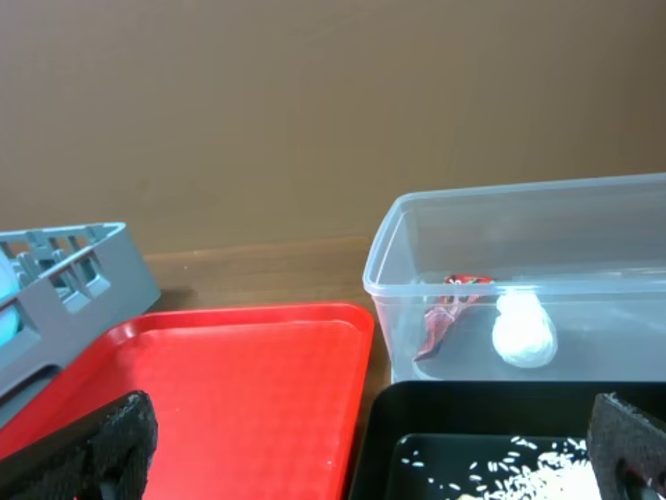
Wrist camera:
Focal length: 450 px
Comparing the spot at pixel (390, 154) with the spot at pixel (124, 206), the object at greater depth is the spot at pixel (124, 206).
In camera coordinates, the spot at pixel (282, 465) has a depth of 31.6 centimetres.
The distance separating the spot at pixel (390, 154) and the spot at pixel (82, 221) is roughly 50.6 centimetres.
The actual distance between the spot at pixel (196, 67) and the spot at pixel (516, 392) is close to 53.4 centimetres.
